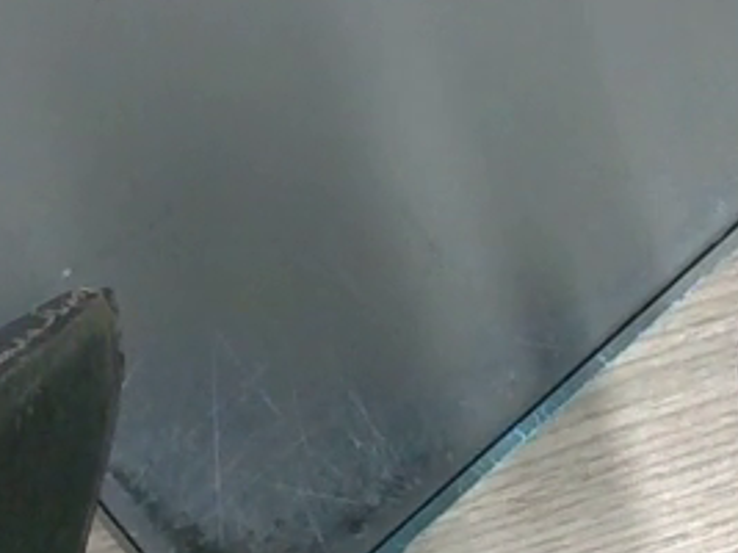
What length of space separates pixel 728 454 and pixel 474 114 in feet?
0.291

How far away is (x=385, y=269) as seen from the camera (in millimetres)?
183

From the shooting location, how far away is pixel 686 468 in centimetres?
22.6

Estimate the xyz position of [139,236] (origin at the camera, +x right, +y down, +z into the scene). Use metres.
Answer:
(-0.034, -0.006, 0.181)

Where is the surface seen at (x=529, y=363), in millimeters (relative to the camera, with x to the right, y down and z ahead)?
(25, 13, 183)

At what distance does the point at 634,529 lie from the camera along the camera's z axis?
0.736 feet

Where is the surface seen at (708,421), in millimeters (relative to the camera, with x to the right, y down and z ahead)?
(65, 27, 227)

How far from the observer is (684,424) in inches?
8.92

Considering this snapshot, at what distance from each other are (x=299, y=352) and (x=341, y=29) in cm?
5.0

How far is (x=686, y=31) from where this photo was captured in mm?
188

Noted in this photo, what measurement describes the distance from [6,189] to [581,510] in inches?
4.63

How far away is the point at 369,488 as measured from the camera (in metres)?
0.180

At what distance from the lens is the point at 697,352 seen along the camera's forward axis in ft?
0.747

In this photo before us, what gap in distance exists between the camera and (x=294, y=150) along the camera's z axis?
0.184 metres

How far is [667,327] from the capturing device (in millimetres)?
228

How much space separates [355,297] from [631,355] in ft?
0.229
